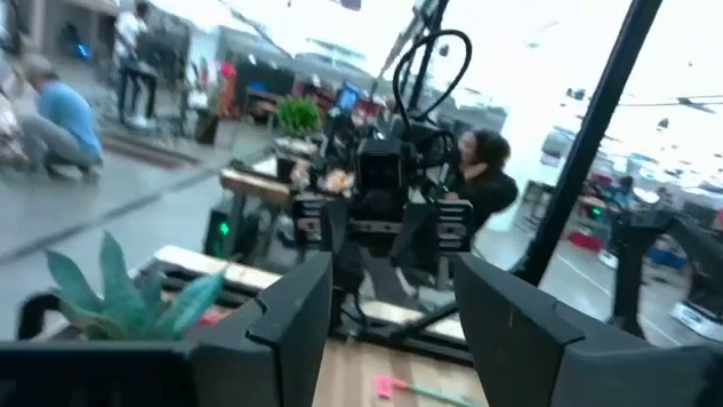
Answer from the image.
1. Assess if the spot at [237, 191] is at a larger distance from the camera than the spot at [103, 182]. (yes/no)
No
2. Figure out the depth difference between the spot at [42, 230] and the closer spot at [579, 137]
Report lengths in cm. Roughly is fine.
177 cm
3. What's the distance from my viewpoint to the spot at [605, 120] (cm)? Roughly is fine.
63 cm
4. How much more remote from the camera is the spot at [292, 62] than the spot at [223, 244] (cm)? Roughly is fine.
299 cm
